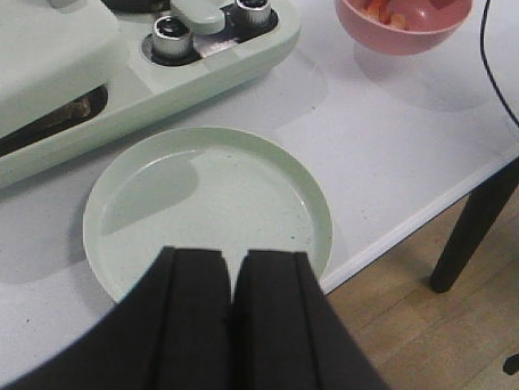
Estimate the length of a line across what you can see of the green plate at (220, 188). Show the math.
Real span ≈ 18.4 cm
Opposite edges: (83, 222), (322, 193)
Apparent span = √((322 − 83)² + (222 − 193)²) = 241 px
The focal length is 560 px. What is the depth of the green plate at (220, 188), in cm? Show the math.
Distance = focal length × real span / apparent span = 560 × 18.4 / 241 = 42.8 cm
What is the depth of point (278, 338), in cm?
8.4
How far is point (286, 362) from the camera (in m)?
0.08
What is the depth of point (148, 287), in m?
0.10
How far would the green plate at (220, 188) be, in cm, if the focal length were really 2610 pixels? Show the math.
Distance = focal length × real span / apparent span = 2610 × 18.4 / 241 = 199.3 cm
